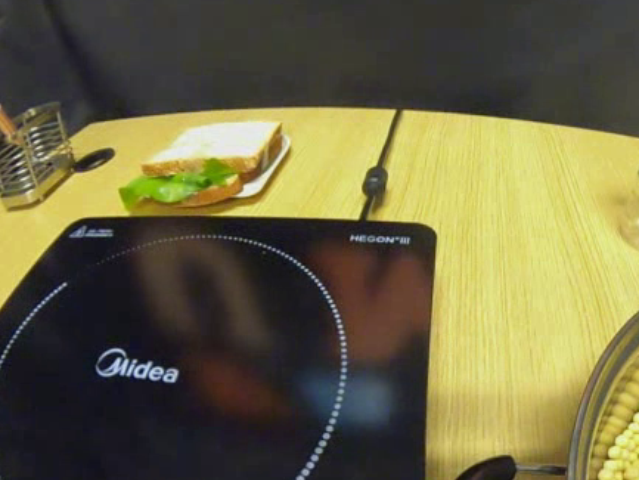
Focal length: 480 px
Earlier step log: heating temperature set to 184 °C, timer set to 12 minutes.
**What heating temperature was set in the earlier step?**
184 °C

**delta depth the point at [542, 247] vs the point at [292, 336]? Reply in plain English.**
0.109 m farther.

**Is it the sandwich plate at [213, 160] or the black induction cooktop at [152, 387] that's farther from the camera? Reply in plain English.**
The sandwich plate is farther.

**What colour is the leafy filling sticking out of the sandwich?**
The leafy filling is green.

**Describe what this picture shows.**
A wooden table holds a flat electric cooktop, a sandwich on a plate, a metal wire holder and, at the edge, part of a pan with pale yellow kernels in it.

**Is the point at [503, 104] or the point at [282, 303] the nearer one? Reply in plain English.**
It looks like the point at [282, 303] is nearer.

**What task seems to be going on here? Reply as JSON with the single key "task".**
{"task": "preparing or cooking food at a table"}

